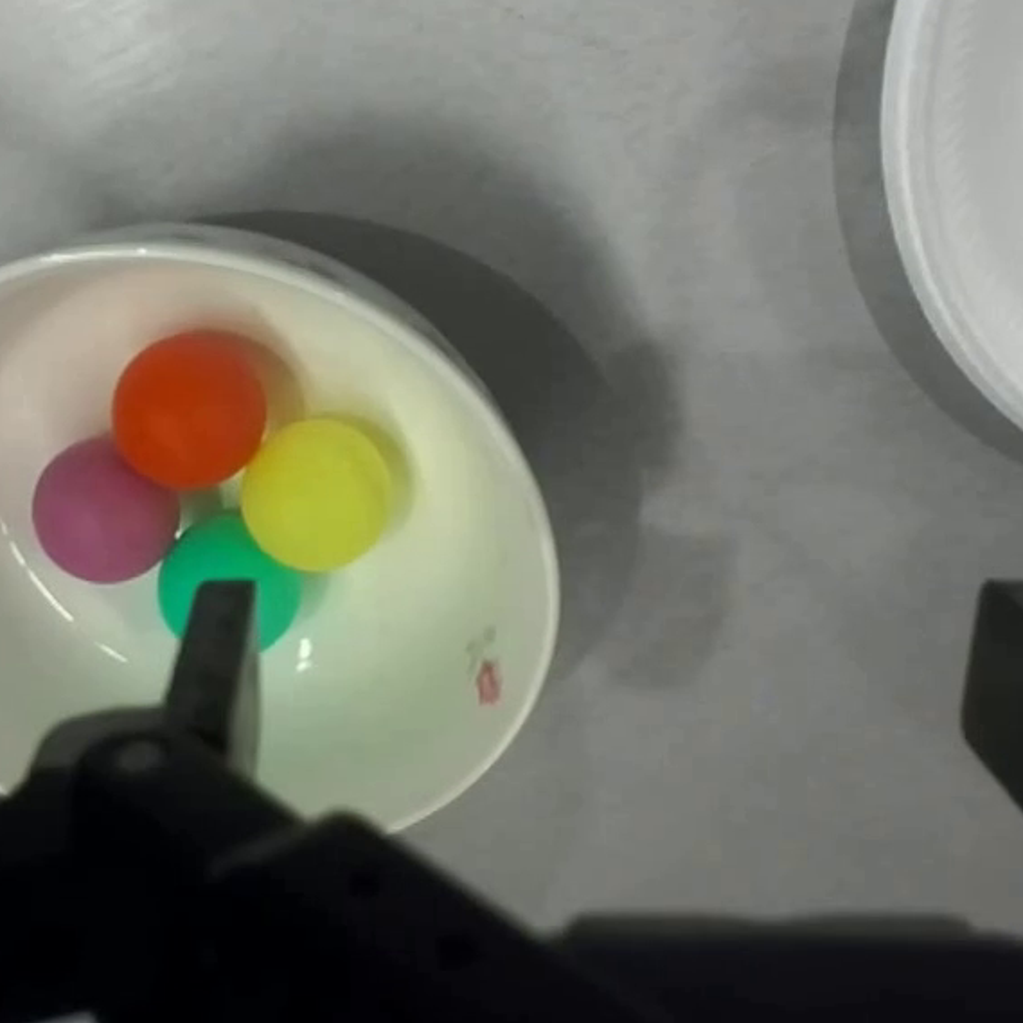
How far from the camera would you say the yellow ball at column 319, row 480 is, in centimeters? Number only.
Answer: 33.7
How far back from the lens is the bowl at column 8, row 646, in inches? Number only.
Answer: 14.8
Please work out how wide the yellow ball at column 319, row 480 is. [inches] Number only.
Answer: 1.6
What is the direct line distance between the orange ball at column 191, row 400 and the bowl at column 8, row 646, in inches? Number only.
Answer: 3.9
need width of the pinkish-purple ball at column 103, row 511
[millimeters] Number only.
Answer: 38
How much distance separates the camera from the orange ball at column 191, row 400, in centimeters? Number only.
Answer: 33.2
